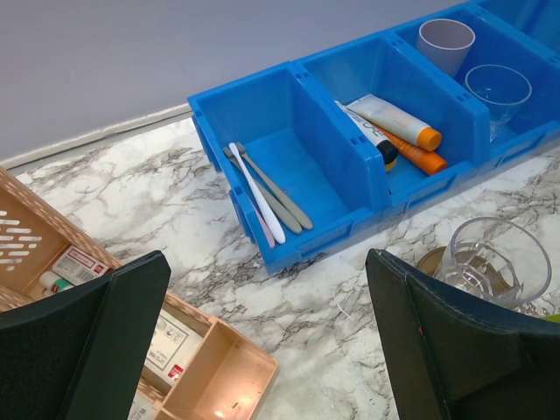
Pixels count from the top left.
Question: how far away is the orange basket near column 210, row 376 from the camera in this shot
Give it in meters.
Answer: 0.358 m.

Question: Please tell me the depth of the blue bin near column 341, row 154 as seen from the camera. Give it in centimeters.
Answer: 41.6 cm.

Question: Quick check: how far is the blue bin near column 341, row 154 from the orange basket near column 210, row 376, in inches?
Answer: 11.4 in.

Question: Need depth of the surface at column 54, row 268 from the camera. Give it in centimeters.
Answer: 42.4 cm.

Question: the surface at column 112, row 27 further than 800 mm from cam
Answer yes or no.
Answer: No.

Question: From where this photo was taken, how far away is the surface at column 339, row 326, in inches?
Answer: 15.3 in.

